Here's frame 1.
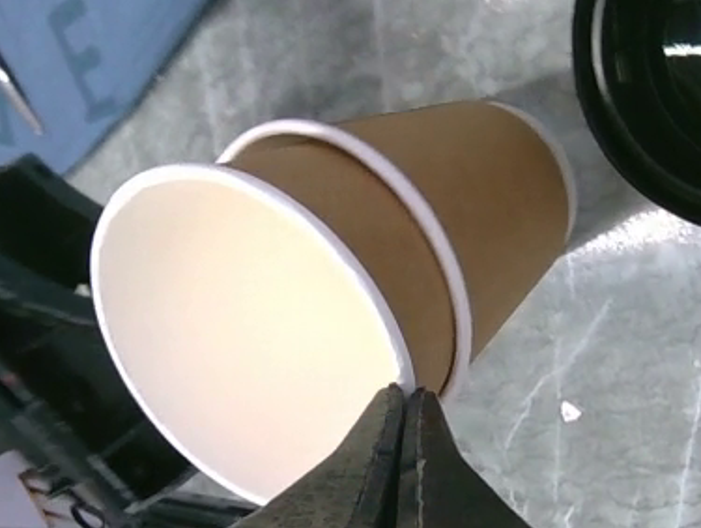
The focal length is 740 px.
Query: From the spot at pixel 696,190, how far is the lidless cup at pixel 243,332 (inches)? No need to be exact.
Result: approx. 5 in
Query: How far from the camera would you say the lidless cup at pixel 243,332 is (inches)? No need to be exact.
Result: approx. 7 in
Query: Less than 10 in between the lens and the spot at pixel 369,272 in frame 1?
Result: yes
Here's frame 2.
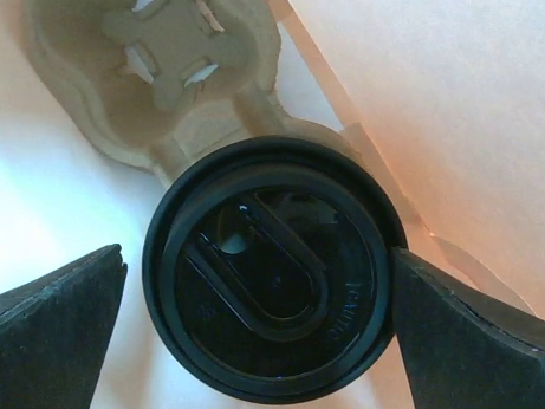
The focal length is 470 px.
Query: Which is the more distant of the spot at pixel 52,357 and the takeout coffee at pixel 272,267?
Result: the takeout coffee at pixel 272,267
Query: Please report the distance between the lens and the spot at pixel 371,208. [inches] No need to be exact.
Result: approx. 6 in
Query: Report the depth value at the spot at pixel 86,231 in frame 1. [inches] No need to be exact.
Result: approx. 11 in
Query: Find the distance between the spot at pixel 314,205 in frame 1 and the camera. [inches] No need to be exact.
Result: approx. 6 in
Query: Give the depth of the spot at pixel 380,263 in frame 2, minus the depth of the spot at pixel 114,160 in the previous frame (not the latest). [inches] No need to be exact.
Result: -11 in
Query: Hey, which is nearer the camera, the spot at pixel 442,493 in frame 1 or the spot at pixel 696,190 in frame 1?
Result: the spot at pixel 442,493 in frame 1
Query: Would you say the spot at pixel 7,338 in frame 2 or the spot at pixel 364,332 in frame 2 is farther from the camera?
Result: the spot at pixel 364,332 in frame 2
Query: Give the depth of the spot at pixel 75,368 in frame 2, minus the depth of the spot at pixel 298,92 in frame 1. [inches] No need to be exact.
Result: -8 in
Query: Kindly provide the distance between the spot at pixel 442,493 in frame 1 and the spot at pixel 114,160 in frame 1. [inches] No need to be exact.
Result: approx. 15 in
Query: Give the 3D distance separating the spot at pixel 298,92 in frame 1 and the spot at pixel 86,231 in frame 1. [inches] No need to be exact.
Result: approx. 4 in
